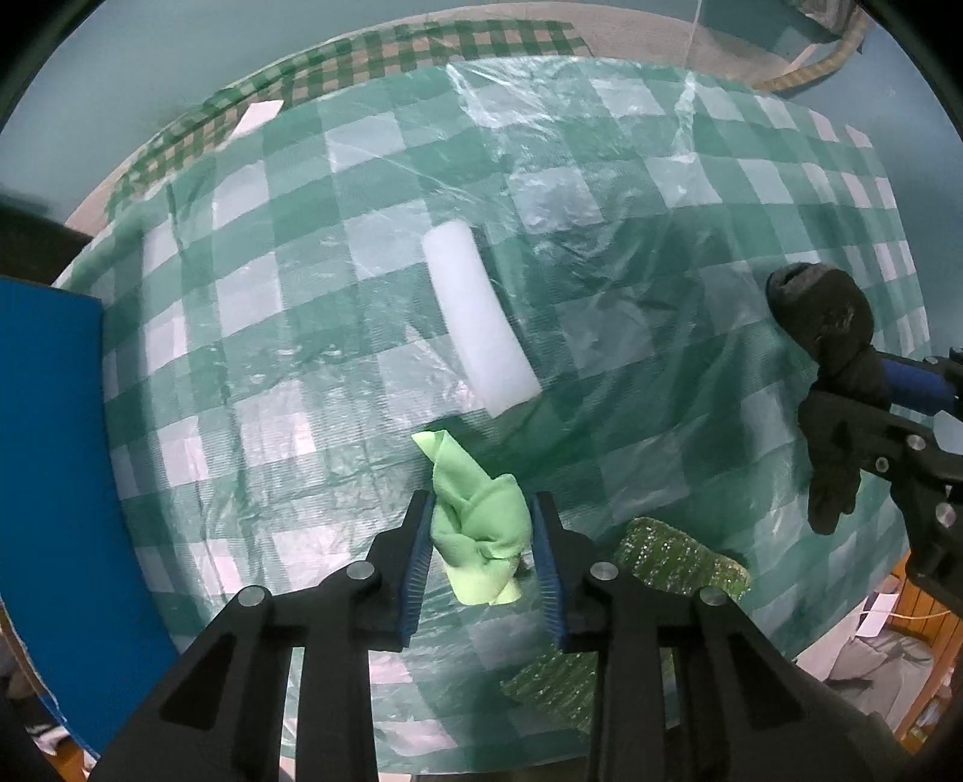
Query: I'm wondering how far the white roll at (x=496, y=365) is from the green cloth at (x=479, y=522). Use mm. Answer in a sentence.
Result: The distance separating the green cloth at (x=479, y=522) and the white roll at (x=496, y=365) is roughly 52 mm.
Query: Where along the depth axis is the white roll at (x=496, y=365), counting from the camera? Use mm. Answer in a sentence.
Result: The white roll at (x=496, y=365) is at a depth of 124 mm.
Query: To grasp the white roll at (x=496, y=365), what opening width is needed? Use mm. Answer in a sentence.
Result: The white roll at (x=496, y=365) is approximately 20 mm in width.
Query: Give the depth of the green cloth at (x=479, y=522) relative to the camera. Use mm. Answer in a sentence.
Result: Looking through the camera, the green cloth at (x=479, y=522) is about 108 mm away.
